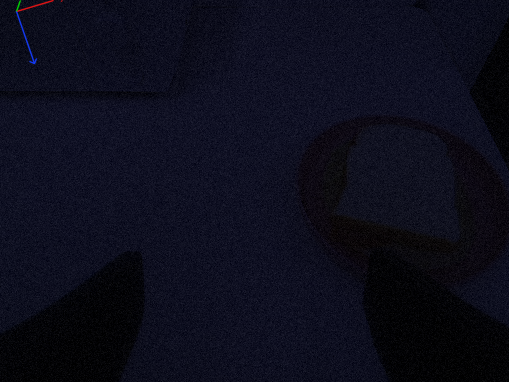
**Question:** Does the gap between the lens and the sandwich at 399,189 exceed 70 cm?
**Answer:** No

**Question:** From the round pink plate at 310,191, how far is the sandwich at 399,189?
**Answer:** Around 9.2 cm

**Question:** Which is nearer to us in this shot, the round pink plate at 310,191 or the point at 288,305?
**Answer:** The point at 288,305

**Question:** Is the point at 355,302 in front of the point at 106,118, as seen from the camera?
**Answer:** Yes

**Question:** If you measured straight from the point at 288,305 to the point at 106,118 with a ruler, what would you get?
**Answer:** Around 33.5 cm

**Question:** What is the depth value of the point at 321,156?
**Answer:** Around 44.4 cm

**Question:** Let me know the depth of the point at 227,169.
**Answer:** Around 46.1 cm

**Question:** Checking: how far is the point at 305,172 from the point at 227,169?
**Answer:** Around 9.3 cm

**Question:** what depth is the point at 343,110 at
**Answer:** Around 52.4 cm

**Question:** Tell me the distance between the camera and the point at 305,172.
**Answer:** Around 43.0 cm

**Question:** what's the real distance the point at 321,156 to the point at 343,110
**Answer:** Around 11.2 cm

